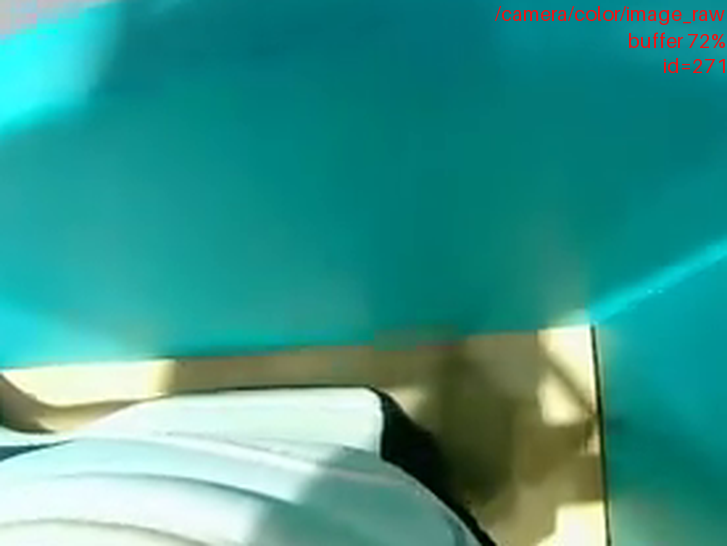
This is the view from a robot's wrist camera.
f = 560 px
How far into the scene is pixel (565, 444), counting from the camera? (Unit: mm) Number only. 154
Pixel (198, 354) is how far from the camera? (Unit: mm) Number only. 160
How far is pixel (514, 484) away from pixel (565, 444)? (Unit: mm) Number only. 20
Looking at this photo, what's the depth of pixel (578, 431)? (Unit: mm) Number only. 154
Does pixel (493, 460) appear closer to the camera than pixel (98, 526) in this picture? Nope.
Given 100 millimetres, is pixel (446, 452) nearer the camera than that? Nope.
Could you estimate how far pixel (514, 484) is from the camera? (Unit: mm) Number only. 154
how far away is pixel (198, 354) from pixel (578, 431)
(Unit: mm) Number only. 116
